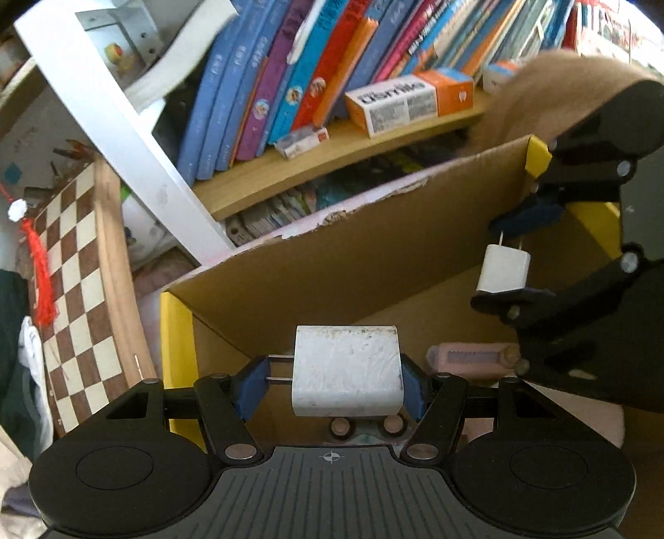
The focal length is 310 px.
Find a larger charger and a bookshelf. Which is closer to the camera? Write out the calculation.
Larger charger: at (346, 371), depth ≈ 13.0 cm
Bookshelf: at (332, 154), depth ≈ 30.5 cm
Compare the depths: 13.0 < 30.5
Closer: larger charger
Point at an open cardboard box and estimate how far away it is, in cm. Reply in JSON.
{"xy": [352, 256], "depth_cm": 17.8}
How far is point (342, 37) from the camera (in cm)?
24.9
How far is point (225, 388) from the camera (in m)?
0.101
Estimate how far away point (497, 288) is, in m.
0.147
